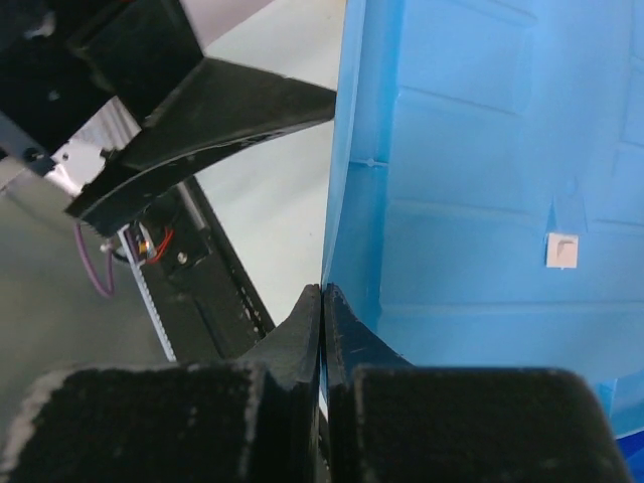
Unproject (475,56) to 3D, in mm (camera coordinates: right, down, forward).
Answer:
(68, -86, 179)

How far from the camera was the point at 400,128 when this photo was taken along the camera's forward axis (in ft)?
0.553

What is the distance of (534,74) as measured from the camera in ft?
0.628

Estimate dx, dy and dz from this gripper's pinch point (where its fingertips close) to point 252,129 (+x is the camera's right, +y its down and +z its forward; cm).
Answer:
(-3.0, -6.5, 1.6)

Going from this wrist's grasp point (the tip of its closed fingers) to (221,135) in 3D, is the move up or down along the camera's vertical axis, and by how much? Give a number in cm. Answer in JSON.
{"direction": "up", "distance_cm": 6.3}

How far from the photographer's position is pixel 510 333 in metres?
0.189

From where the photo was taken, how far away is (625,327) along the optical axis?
0.212 metres

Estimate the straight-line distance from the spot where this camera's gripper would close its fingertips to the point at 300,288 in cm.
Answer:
38.4

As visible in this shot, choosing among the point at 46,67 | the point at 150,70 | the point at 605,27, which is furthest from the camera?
the point at 605,27

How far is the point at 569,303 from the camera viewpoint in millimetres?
200

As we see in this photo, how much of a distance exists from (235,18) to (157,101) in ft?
2.138

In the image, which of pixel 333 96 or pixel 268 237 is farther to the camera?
pixel 268 237

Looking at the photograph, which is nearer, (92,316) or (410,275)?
(410,275)

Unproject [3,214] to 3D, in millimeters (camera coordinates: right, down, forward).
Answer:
(-569, -51, 685)

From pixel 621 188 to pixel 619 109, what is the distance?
43mm

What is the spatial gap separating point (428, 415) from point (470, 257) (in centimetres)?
16.1

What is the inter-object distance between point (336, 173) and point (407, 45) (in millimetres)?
69

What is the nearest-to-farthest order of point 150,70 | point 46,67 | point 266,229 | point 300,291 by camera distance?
point 46,67
point 150,70
point 300,291
point 266,229

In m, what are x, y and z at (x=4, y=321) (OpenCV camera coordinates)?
(-0.512, 0.123, 0.618)

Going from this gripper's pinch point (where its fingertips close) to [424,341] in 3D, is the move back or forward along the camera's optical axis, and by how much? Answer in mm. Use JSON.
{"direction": "forward", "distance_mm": 24}

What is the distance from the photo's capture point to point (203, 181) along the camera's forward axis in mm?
614

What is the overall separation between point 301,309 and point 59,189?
733 mm

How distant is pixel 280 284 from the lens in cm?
53.7

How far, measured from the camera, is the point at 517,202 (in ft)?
0.624

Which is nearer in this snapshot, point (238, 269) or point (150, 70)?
point (150, 70)

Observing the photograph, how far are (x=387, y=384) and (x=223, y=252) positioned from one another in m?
0.560

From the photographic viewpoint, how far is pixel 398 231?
169 millimetres
